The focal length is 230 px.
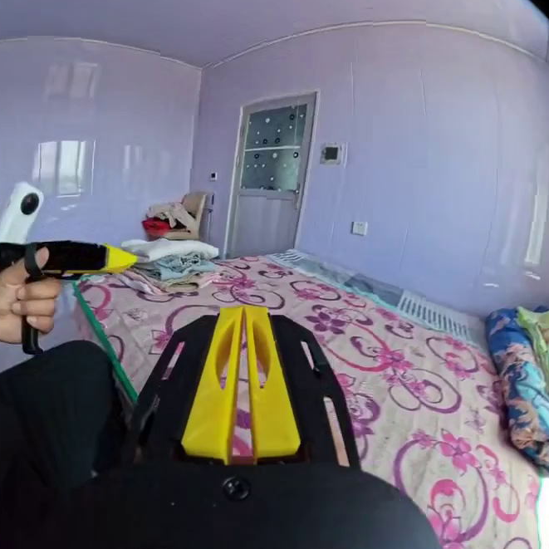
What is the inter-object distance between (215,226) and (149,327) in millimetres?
2078

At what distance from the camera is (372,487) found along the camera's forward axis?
3.9 centimetres

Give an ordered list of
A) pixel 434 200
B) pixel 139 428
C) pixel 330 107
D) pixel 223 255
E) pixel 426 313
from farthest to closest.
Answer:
pixel 223 255 → pixel 330 107 → pixel 434 200 → pixel 426 313 → pixel 139 428

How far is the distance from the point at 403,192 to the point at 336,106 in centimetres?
81.8

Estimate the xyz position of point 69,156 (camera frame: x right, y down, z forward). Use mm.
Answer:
(-1837, -1203, 1529)

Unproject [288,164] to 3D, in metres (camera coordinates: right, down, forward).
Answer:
(0.134, -0.925, 1.887)

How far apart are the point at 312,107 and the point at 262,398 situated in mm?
2135

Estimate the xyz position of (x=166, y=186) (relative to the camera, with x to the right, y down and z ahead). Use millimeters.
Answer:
(-1210, -1056, 2465)

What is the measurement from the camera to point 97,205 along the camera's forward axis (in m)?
1.89

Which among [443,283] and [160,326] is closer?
[160,326]

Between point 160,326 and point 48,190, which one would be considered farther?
point 48,190

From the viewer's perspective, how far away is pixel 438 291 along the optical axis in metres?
1.30

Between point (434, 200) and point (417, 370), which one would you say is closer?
point (417, 370)

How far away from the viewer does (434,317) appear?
1.05m

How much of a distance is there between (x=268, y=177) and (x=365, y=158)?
33.61 inches

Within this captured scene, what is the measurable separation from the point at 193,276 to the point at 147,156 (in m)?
2.19

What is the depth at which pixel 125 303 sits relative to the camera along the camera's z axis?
0.58 meters

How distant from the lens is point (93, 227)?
6.230ft

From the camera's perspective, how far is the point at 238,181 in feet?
7.35

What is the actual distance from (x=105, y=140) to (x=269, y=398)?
2749 millimetres

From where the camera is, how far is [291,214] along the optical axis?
1.92m

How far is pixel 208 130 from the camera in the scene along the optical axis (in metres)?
2.39

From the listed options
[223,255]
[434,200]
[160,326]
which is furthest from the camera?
[223,255]
